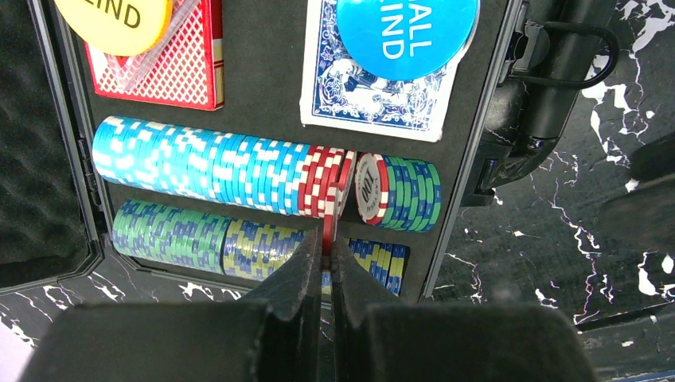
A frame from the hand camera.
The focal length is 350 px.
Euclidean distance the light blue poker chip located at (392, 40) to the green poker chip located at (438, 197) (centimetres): 7
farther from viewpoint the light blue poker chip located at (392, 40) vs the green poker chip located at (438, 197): green poker chip
